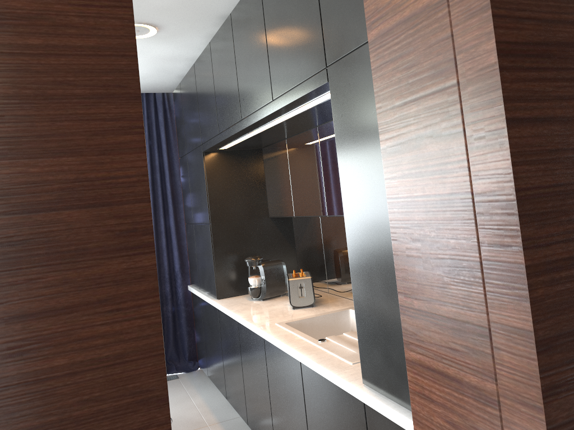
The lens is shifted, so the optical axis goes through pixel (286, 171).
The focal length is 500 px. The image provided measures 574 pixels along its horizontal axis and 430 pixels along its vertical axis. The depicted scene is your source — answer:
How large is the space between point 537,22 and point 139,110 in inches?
31.3

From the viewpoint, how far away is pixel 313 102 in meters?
2.22

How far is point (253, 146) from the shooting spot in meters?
3.72

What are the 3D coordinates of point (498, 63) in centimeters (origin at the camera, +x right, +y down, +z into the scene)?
(40, -20, 93)

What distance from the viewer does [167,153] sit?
4589mm

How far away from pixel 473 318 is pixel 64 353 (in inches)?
31.5

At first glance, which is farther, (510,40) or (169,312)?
(169,312)

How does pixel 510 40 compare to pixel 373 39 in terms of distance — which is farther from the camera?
pixel 373 39

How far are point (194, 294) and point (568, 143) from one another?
386 cm

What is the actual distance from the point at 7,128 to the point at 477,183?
83 cm

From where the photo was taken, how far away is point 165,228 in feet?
14.8

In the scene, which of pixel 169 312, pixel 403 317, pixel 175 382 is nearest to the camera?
pixel 403 317

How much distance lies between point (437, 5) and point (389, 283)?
87cm

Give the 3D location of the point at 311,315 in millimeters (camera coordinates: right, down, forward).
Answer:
(142, 843, 2884)

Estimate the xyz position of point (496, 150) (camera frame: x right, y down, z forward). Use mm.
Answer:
(403, -40, 953)

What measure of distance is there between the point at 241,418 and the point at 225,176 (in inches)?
66.8

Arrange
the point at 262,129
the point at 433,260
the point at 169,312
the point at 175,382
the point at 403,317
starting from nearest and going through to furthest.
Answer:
the point at 433,260 < the point at 403,317 < the point at 262,129 < the point at 175,382 < the point at 169,312

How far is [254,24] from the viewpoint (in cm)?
251

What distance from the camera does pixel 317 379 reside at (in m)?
2.13

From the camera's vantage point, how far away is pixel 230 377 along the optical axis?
3.47m

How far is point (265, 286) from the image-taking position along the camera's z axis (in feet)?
11.2

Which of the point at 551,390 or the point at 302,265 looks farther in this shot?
the point at 302,265

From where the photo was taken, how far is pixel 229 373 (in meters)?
3.49
